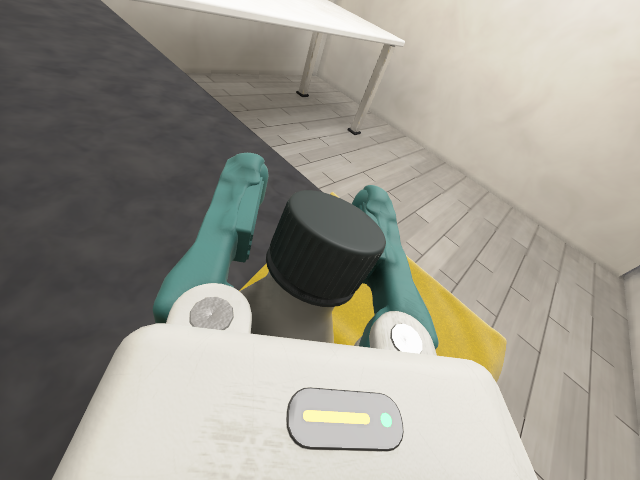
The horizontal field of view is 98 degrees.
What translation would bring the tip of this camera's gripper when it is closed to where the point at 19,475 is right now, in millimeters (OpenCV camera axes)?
(-161, 150, 32)

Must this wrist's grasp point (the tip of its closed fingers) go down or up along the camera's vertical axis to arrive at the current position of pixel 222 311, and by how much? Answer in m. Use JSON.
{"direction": "down", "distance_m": 0.037}

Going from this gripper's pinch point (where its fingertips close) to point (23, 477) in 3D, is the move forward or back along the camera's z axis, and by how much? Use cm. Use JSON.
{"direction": "forward", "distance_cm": 3.2}

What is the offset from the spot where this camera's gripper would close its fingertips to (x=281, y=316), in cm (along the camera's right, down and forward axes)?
(-0.8, 4.4, -3.4)

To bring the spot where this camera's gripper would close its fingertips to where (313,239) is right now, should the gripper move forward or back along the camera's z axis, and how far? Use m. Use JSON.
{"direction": "back", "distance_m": 0.051}

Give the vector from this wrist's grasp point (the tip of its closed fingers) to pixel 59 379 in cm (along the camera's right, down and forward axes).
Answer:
(-16.9, 11.3, 6.4)

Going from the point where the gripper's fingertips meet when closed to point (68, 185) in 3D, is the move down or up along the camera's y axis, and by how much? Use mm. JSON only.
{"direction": "up", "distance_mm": 37}

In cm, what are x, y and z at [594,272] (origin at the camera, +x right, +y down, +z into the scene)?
(208.3, 24.7, 210.5)

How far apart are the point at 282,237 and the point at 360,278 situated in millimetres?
25

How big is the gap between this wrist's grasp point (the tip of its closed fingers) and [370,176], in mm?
2011

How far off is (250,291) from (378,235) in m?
0.049

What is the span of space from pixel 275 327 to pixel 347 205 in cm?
4.6

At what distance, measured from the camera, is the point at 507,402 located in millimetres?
1126

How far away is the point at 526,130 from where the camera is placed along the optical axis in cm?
219.6

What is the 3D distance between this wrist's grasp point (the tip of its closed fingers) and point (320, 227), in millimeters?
52

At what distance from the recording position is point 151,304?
235mm

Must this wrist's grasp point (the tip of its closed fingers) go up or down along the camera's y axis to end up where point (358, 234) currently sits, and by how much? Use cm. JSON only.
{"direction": "down", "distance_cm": 1.9}

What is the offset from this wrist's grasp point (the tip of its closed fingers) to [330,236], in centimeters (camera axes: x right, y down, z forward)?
(0.7, 2.0, -5.1)

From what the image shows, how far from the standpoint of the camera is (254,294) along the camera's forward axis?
0.314 ft

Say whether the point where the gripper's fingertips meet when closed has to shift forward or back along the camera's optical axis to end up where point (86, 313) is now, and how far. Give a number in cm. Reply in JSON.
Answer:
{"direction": "forward", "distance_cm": 9.5}
